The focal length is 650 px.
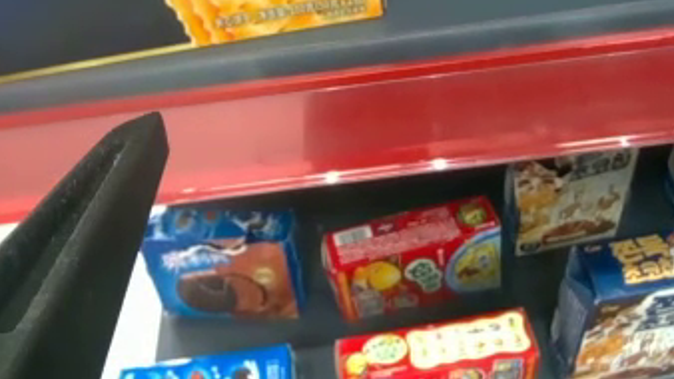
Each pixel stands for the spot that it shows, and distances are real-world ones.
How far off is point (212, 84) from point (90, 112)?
0.043 metres

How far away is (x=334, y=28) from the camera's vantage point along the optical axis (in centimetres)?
22.7

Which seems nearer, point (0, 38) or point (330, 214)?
point (0, 38)

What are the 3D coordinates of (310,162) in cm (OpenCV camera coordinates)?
(-0.9, -1.0, 23.1)

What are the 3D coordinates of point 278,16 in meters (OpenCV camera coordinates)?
(-0.020, -0.060, 0.225)

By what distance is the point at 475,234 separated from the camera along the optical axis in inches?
20.50

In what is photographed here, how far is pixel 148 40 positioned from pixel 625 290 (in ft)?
1.086

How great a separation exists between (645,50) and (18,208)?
0.745ft

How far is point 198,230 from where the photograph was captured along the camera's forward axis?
0.539m

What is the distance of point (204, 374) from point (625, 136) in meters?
0.347

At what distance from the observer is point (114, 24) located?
22.2 centimetres

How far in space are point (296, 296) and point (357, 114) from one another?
0.366 metres

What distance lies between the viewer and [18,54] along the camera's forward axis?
8.90 inches

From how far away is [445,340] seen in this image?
0.466m

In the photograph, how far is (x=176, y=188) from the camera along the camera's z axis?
23.5 centimetres

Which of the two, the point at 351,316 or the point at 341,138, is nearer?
the point at 341,138

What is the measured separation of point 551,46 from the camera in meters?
0.218

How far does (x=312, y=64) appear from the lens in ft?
0.731

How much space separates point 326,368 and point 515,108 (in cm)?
36.7

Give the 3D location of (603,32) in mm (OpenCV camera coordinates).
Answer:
(91, -54, 218)

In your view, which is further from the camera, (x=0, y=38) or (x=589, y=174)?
(x=589, y=174)
